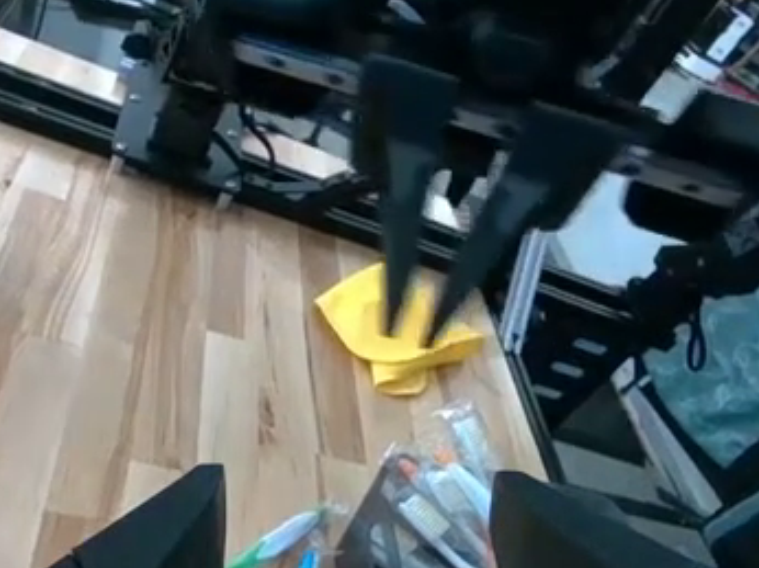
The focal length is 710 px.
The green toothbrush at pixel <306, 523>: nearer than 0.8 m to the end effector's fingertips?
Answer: Yep.
